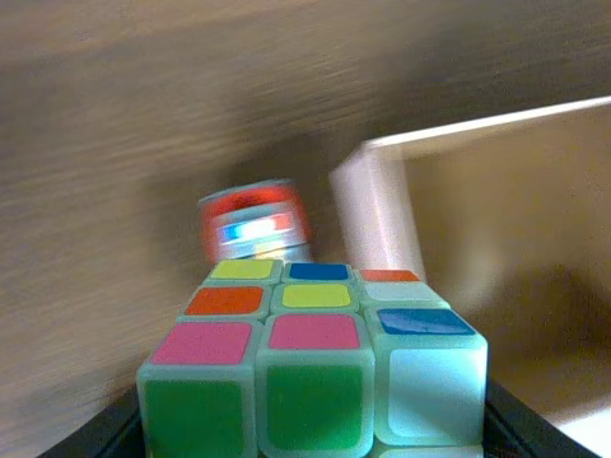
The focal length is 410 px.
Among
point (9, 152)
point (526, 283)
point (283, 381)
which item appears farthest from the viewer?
point (526, 283)

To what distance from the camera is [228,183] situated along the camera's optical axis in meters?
0.321

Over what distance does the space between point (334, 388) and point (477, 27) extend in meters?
0.383

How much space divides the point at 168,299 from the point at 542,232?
31.3 centimetres

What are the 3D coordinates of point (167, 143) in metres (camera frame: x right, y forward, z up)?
(-0.104, 0.317, 0.065)

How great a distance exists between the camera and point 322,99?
33.4 centimetres

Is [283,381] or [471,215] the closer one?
[283,381]

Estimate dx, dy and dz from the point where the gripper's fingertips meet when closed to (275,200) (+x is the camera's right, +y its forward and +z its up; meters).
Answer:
(-0.022, 0.177, 0.053)

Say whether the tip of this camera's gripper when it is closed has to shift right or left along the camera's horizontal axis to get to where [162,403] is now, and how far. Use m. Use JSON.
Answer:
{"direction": "left", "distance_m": 0.025}

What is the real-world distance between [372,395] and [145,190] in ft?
0.935

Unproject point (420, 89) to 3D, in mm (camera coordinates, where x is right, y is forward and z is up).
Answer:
(97, 345, 117)

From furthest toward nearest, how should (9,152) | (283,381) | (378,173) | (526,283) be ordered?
1. (526,283)
2. (9,152)
3. (378,173)
4. (283,381)

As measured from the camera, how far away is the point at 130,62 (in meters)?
0.317

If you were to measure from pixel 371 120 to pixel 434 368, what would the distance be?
296mm

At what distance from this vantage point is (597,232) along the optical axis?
303mm

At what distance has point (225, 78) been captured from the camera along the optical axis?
12.81 inches

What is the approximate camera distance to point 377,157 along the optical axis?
9.12 inches

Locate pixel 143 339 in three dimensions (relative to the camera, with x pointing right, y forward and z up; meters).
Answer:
(-0.119, 0.306, -0.081)

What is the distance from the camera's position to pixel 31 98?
30.7 centimetres

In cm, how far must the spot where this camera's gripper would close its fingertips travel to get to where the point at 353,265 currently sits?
23.6

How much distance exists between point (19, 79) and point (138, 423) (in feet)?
1.089

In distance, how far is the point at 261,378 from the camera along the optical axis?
0.065 m

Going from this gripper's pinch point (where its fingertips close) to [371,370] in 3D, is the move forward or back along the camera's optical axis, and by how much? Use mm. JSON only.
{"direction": "back", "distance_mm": 31}

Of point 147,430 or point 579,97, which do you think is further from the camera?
point 579,97

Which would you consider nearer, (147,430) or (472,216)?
(147,430)

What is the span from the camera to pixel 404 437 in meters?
0.067

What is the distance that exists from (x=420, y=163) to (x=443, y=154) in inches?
0.86
